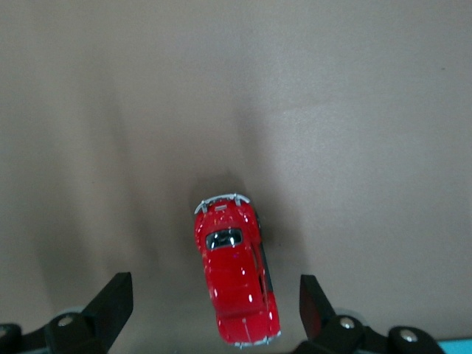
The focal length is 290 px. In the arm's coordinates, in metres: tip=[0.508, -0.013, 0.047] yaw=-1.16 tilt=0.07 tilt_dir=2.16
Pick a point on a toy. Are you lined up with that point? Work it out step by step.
Toy: at (228, 243)
Where the gripper would land: (220, 276)
Offset right in the image: about 0.005 m
Offset up in the image: about 0.020 m
Image right, in the arm's axes = (cos(yaw), sin(yaw)) = (cos(-1.16), sin(-1.16)) = (0.399, -0.917)
Image up, in the arm's axes = (-sin(yaw), cos(yaw)) = (0.917, 0.399)
Move = offset right * image right + offset up * image up = 0.005 * (0.399, -0.917) + 0.020 * (0.917, 0.399) = (0.020, 0.003) m
New position = tip + move = (0.508, -0.013) + (0.020, 0.003) = (0.528, -0.010) m
Distance to move = sqrt(0.020^2 + 0.003^2) = 0.02022 m
Lined up (within 0.02 m)? 0.02022 >= 0.02, so no
